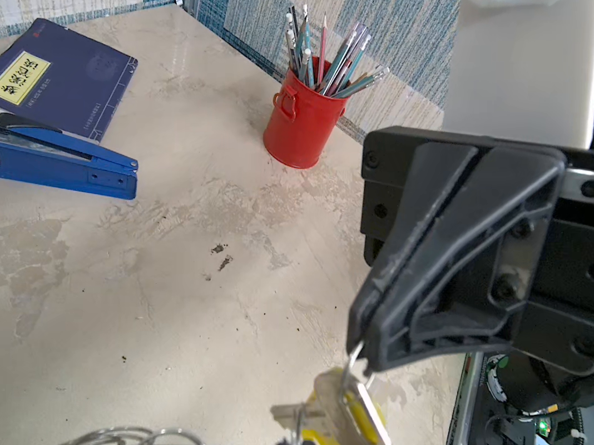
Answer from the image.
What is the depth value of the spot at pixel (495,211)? Roughly 10.5 cm.
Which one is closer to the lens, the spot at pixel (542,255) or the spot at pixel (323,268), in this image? The spot at pixel (542,255) is nearer the lens.
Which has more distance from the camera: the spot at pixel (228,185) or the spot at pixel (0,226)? The spot at pixel (228,185) lies farther out.
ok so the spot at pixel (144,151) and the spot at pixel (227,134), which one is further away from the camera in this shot It would be the spot at pixel (227,134).
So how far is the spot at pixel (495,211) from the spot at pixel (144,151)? approx 44.7 cm
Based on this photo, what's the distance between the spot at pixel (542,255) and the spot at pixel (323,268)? 33.6 cm or so.
